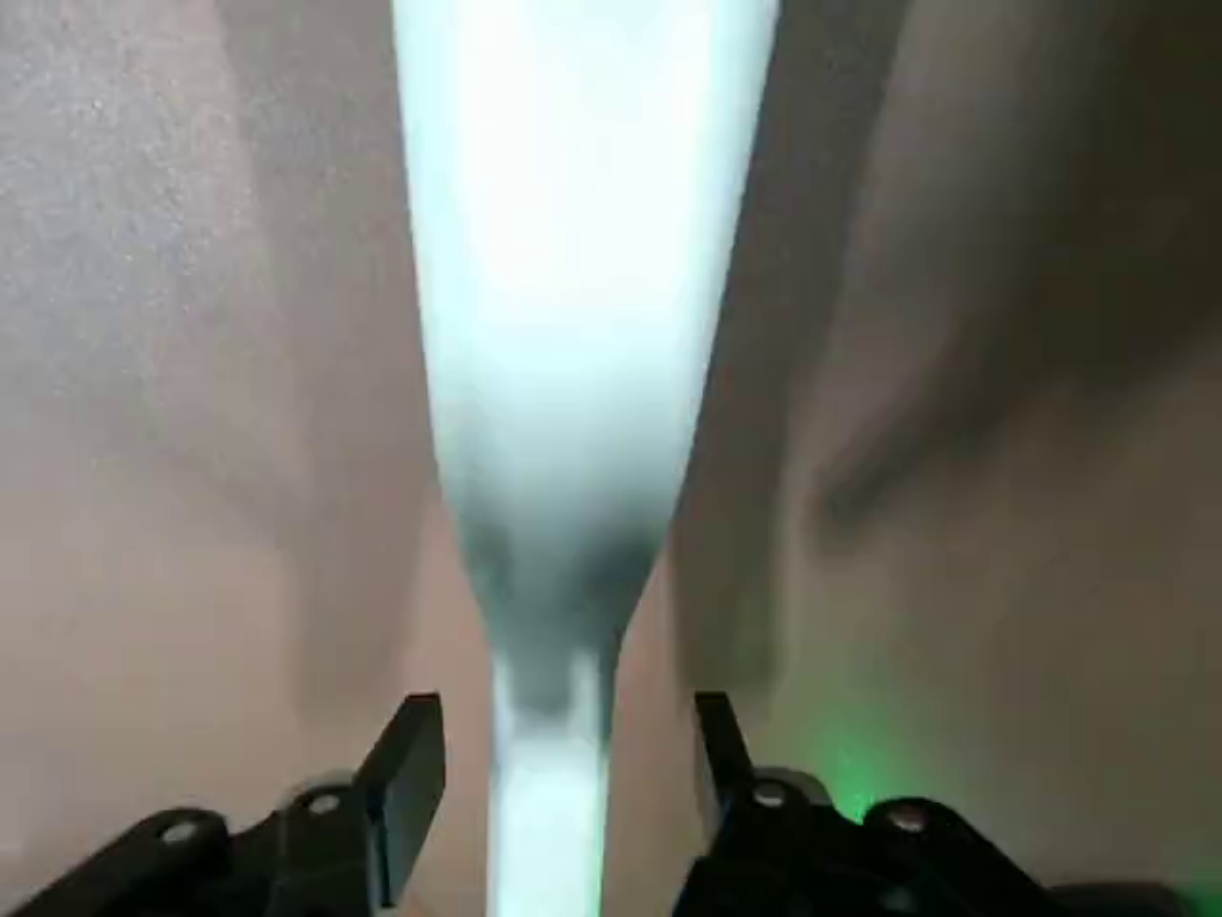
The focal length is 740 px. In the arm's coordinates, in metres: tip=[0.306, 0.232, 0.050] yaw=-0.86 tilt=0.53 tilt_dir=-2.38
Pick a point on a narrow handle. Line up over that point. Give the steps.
Narrow handle: pixel (548, 763)
Spot straight below the gripper: (572, 720)
Gap right in the image ≈ -0.004 m
Gap up in the image ≈ 0.010 m (measured parallel to the ground, though from here the point appears below the landing spot)
Image right, in the arm's axes = (cos(yaw), sin(yaw)) = (cos(-0.86), sin(-0.86)) = (0.652, -0.758)
Image up, in the arm's axes = (-sin(yaw), cos(yaw)) = (0.758, 0.652)
Move = gap right × image right + gap up × image up = -0.004 × (0.652, -0.758) + 0.010 × (0.758, 0.652) = (0.005, 0.010) m
New position = tip + move = (0.306, 0.232) + (0.005, 0.010) = (0.311, 0.242) m
Length of the move = √(0.005² + 0.010²) = 0.011 m
Lined up already (within 0.02 m)? 0.011 < 0.02, so yes
